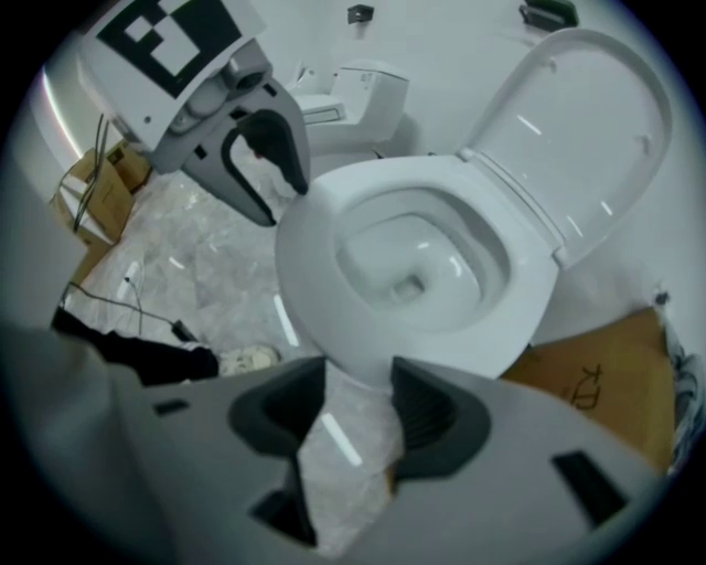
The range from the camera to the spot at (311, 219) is 6 inches.
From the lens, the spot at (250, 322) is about 22 inches away.
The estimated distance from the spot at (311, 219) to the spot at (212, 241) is 35 inches.
